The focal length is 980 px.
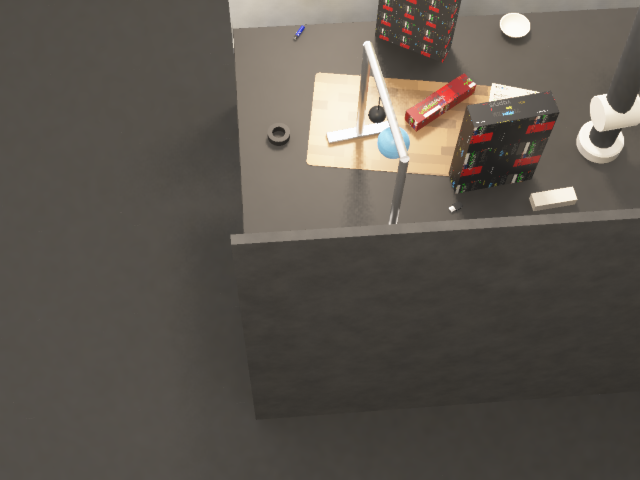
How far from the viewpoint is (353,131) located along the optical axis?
2.386 m

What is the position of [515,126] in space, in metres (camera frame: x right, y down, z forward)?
(0.421, -0.244, 2.104)

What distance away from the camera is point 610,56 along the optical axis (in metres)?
2.519

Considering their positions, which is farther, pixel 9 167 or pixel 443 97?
pixel 9 167

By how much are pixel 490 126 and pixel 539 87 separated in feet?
1.505

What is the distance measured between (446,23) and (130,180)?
1.174 m

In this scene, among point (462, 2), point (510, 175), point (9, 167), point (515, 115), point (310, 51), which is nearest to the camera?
point (515, 115)

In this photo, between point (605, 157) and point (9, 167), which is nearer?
point (605, 157)

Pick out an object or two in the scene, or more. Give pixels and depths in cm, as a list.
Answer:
- box (440, 102): 239.9 cm
- ball (389, 143): 200.0 cm

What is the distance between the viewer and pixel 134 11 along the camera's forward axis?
3343 millimetres

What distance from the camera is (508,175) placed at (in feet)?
7.553

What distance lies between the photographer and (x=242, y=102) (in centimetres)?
243.4

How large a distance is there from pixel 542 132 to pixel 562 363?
2.153 feet

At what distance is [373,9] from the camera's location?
2.790 metres

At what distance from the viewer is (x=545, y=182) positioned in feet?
7.701

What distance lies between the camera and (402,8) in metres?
2.395

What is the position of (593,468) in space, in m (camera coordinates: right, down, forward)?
(0.747, 0.624, 2.668)

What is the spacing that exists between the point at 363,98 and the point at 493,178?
14.22 inches
